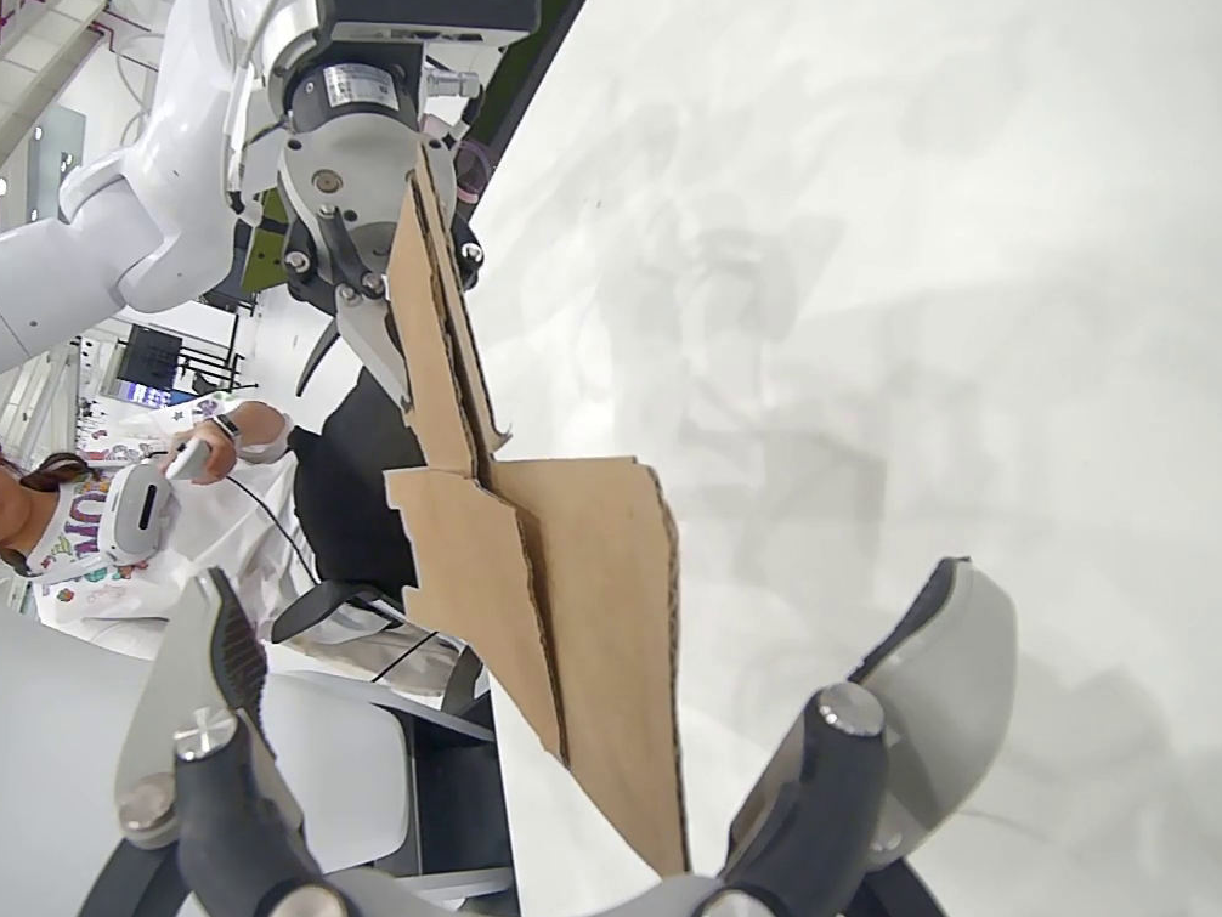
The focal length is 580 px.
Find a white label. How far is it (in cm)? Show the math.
Location: (352, 84)
Edge pixels: (326, 84), (394, 89)
Span in the image = √((394 - 326)² + (89 - 84)²) = 68 px
Actual span ≈ 2.8 cm
Distance from the camera = focal length · actual span / span in the image = 580 · 2.8 / 68 = 23.9 cm
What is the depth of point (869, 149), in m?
0.245
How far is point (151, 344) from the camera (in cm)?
412.2
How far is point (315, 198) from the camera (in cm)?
23.3
